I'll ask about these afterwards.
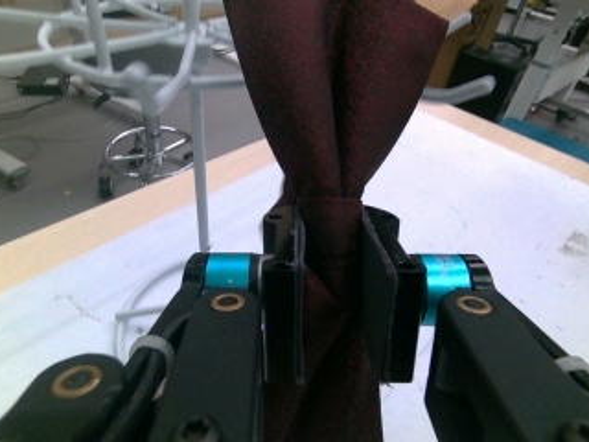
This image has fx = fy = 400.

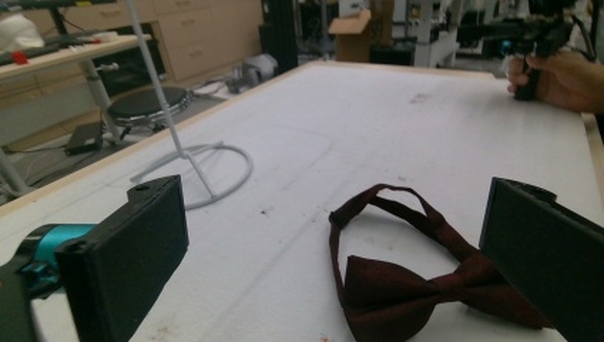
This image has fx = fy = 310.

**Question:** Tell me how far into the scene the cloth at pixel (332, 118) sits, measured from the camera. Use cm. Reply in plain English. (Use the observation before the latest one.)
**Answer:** 9.6 cm, roughly.

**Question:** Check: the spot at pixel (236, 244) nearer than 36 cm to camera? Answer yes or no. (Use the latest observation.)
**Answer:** yes

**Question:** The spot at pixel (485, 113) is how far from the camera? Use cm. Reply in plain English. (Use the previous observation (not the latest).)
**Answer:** 206.9 cm or so.

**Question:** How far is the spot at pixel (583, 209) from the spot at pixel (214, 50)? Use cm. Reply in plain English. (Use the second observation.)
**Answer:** That's roughly 320.6 cm.

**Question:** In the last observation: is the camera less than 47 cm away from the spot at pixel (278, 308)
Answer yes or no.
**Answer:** yes

